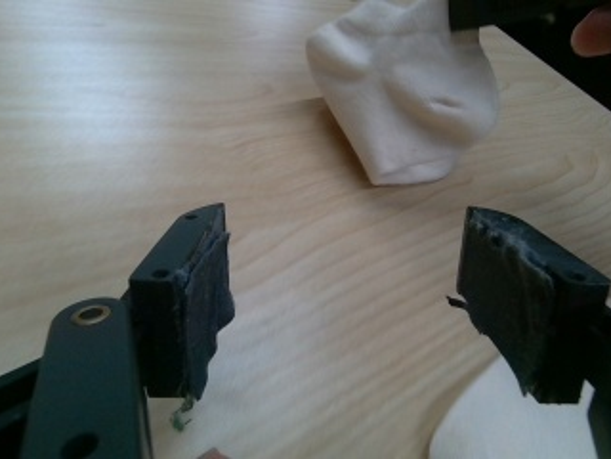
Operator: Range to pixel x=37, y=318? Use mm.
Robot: 110 millimeters
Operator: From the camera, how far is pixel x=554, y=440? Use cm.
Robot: 14 centimeters
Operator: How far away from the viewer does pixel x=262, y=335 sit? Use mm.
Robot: 132 millimeters
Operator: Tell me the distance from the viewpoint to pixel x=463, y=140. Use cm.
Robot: 20 centimeters
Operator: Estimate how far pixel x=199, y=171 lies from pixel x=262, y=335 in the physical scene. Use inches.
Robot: 3 inches
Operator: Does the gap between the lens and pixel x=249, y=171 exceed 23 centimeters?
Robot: no
